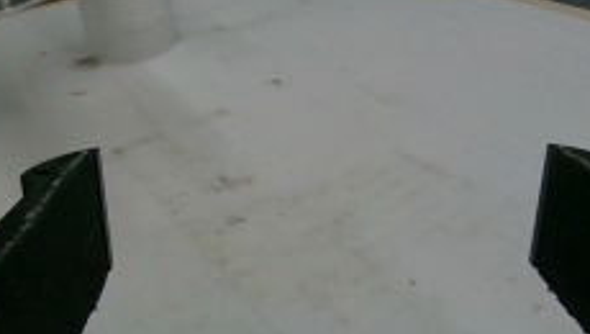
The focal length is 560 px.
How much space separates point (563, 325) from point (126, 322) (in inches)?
6.16

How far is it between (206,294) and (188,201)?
6.2cm

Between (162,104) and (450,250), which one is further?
(162,104)

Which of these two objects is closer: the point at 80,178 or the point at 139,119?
the point at 80,178

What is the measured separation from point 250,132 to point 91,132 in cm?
9.7

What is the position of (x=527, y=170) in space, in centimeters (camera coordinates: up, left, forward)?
(-0.2, -11.1, 27.5)

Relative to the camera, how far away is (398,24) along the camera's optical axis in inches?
17.50

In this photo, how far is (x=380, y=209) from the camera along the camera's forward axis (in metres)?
0.256

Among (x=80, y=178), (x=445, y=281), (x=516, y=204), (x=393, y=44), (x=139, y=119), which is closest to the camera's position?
(x=80, y=178)

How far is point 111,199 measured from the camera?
10.71 inches

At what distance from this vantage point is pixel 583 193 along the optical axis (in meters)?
0.090

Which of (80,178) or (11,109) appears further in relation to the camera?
(11,109)

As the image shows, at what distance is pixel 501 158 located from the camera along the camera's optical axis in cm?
28.5

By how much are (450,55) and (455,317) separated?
0.234 m

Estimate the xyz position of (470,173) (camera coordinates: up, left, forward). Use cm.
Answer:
(-0.3, -8.5, 27.5)

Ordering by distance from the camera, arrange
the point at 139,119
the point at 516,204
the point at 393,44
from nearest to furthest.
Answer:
the point at 516,204 < the point at 139,119 < the point at 393,44

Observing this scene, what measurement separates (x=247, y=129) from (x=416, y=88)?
11.2 centimetres

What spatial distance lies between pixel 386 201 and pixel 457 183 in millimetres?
37

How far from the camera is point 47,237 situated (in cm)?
7.5

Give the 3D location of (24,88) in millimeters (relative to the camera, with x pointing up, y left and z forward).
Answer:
(56, 195, 387)

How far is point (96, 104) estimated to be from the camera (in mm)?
360

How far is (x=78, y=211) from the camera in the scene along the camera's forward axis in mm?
86

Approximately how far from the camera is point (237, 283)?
0.222m
